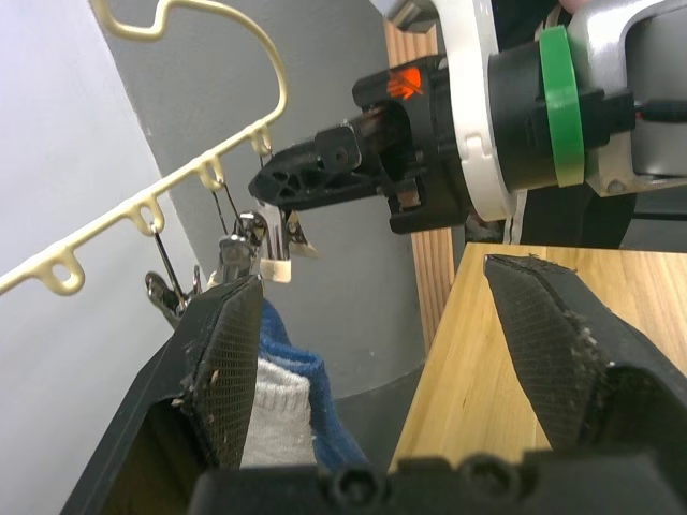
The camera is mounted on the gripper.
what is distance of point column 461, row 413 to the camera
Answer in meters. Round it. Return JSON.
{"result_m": 0.34}
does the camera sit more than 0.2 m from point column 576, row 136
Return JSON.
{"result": false}
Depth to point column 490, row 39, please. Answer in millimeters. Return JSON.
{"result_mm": 140}
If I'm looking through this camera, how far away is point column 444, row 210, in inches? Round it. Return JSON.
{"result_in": 6}
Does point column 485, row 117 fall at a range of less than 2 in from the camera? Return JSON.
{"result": false}
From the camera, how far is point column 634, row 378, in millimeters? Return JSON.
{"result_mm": 60}
